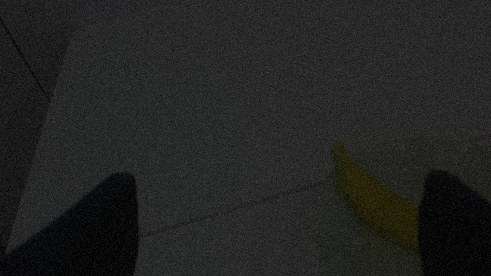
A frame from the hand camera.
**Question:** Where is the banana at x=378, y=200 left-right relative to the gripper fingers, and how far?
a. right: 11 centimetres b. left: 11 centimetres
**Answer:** a.

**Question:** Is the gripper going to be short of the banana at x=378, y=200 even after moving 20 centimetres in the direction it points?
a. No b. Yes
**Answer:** b.

